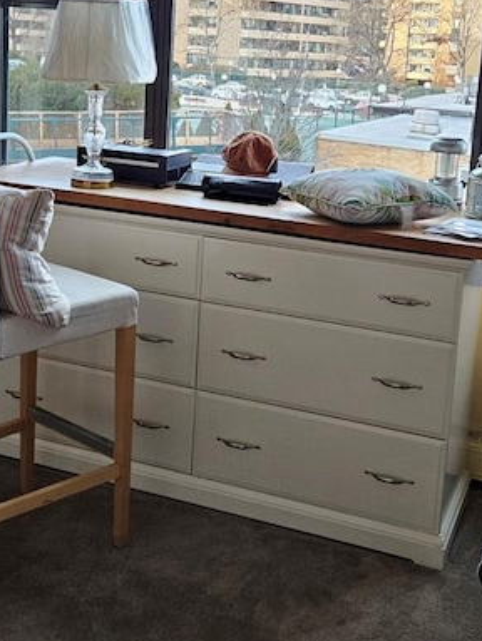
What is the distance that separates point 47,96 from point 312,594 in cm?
213

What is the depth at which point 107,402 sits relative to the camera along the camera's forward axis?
2.85m

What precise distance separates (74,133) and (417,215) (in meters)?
1.57

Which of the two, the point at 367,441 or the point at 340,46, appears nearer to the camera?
the point at 367,441

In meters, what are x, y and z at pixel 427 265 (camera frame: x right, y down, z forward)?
(0.48, -0.15, 2.39)

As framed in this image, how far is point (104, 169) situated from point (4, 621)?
1325mm

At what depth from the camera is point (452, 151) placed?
283 cm

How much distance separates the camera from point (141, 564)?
2.50 m

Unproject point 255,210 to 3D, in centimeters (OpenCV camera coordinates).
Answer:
(4, -31, 259)

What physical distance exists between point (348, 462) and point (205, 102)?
1.45m

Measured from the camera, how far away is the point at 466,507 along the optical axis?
2.92 metres

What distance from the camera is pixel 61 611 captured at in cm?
229

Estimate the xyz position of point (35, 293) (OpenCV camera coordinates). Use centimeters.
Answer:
(-48, -7, 217)

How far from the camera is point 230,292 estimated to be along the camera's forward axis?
2624 millimetres

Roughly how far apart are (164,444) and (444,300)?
3.17ft

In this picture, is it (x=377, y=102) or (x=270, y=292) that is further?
(x=377, y=102)

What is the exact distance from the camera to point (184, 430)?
2.79 m

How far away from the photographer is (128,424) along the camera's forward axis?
2.50 meters

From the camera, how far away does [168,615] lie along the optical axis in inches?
91.0

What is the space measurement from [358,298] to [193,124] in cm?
121
